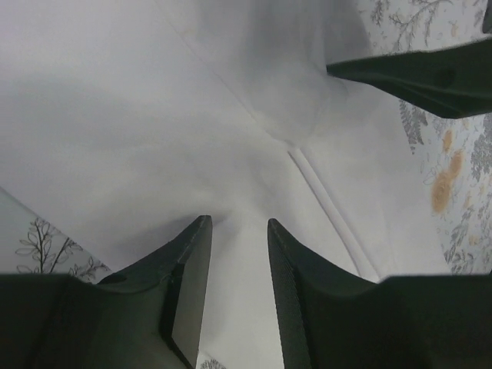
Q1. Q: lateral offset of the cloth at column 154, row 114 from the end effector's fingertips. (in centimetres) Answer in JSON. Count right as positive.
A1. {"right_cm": -3.9}

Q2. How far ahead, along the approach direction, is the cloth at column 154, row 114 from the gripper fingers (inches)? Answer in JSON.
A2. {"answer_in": 1.4}

